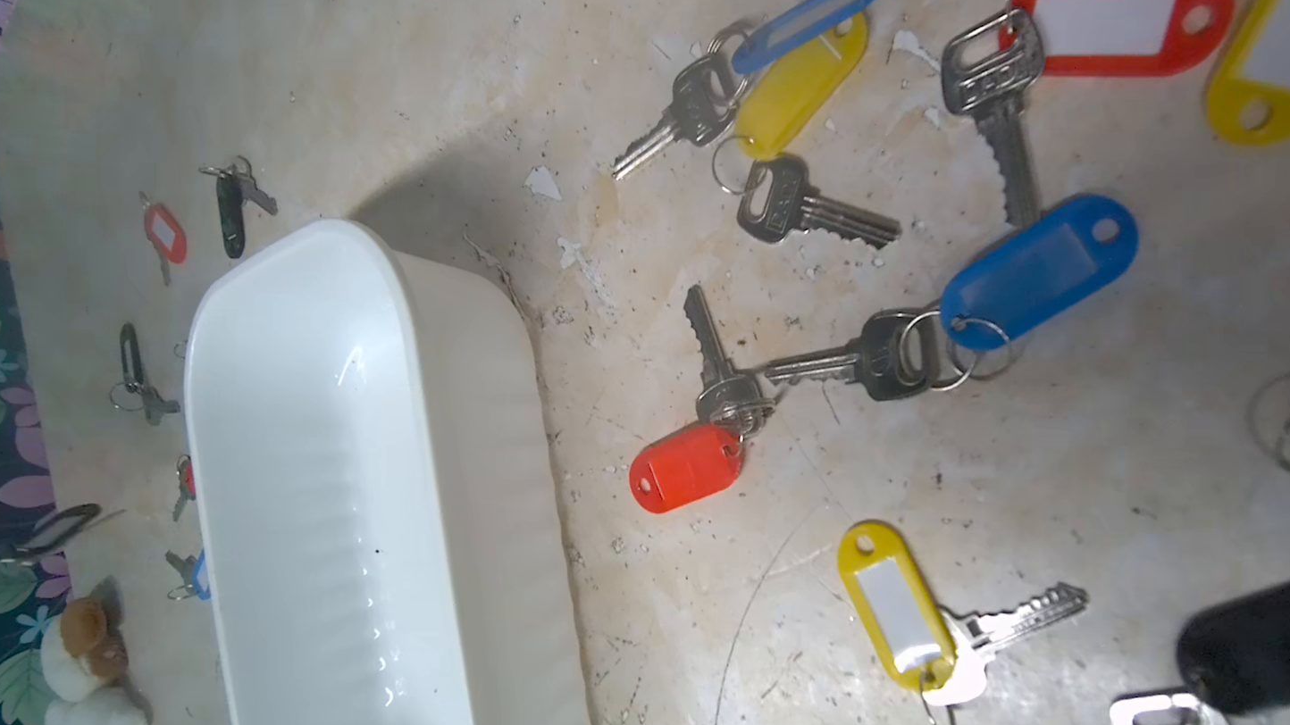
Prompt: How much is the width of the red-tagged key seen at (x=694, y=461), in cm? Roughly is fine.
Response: 2

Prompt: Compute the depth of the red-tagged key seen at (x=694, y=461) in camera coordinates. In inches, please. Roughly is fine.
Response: 8

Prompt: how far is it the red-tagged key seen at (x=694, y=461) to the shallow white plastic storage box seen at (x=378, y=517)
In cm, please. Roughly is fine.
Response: 19

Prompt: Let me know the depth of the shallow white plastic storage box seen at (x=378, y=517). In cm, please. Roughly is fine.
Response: 31

